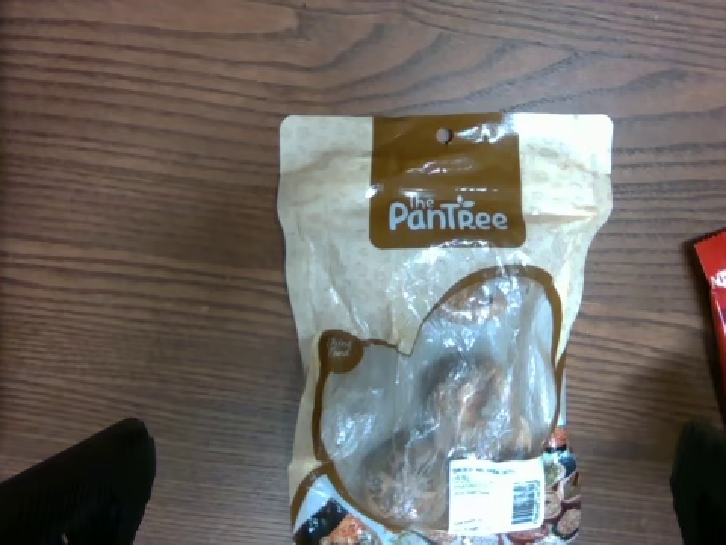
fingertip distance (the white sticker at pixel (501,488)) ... 16 centimetres.
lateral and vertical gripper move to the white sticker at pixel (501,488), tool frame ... Right: 5 centimetres, down: 12 centimetres.
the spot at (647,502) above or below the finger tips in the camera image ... Below.
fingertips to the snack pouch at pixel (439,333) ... 13 centimetres.
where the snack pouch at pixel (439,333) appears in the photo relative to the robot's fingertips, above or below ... Above.
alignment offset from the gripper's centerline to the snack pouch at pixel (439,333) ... Right: 2 centimetres, down: 5 centimetres.
